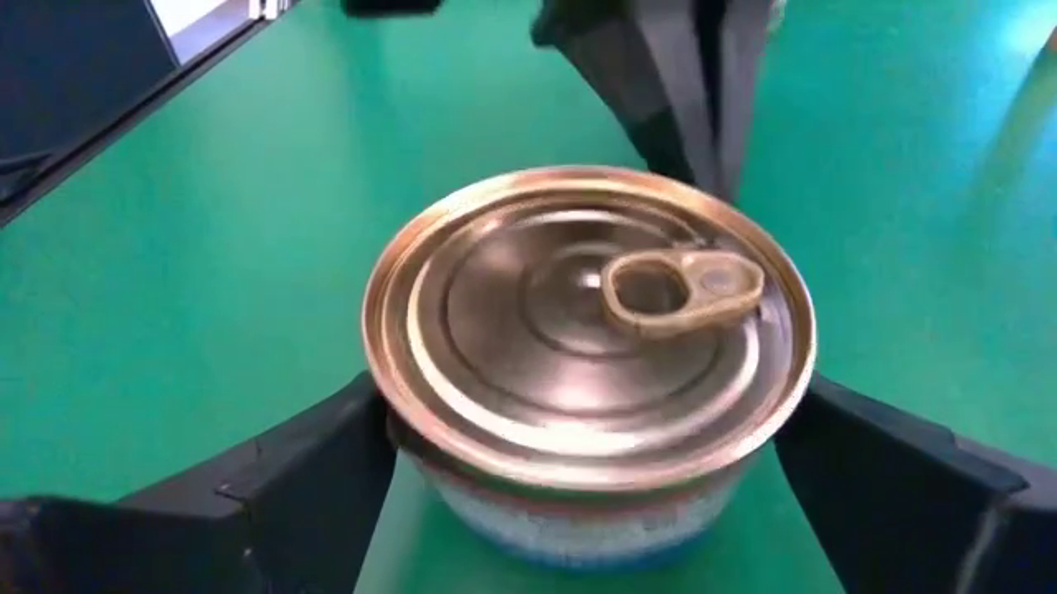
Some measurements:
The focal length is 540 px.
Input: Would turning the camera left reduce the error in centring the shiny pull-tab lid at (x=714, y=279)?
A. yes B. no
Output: B.
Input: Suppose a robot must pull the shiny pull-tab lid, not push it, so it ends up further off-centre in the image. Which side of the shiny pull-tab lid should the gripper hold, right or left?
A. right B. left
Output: A.
